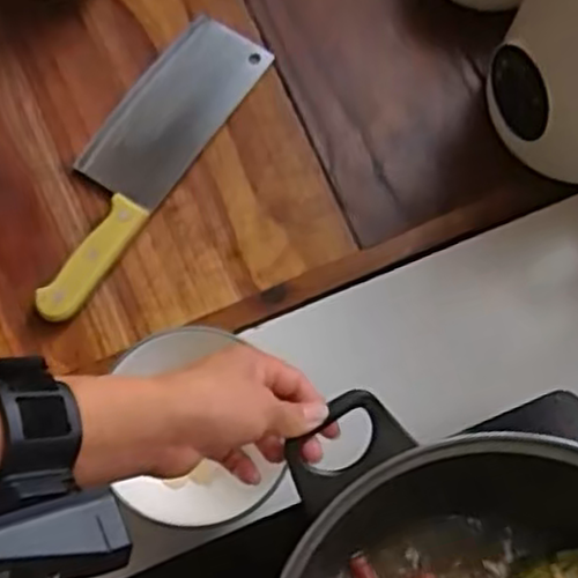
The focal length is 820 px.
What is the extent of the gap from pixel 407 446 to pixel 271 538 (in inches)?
4.77

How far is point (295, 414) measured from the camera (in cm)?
44.0

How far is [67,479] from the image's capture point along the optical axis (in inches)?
14.08

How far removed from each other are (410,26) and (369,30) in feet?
0.117

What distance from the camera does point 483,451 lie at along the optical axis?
18.15 inches

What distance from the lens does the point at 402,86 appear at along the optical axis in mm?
710

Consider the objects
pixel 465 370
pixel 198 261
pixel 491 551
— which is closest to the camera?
pixel 491 551

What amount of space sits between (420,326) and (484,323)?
63mm

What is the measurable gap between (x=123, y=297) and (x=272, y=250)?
0.123 meters

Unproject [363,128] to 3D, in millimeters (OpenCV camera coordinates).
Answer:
(61, -132, 696)

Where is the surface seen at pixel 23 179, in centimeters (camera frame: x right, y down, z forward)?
(-21.6, -8.9, 66.3)

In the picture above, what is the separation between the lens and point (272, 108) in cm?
69.7

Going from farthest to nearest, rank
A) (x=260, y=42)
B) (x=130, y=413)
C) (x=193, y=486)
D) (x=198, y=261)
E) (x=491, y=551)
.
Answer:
(x=260, y=42)
(x=198, y=261)
(x=193, y=486)
(x=491, y=551)
(x=130, y=413)

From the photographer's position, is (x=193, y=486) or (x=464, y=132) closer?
(x=193, y=486)

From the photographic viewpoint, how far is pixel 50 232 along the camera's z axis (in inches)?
25.56

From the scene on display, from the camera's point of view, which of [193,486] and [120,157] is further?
[120,157]

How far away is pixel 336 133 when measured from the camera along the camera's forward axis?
697 mm

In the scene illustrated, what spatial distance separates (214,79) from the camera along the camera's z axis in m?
0.705

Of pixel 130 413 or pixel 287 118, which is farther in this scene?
pixel 287 118

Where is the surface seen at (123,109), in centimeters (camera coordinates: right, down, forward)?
(-13.9, -15.0, 68.9)

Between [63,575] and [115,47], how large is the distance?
0.502 meters

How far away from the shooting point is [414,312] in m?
0.852

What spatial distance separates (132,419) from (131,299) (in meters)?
0.275
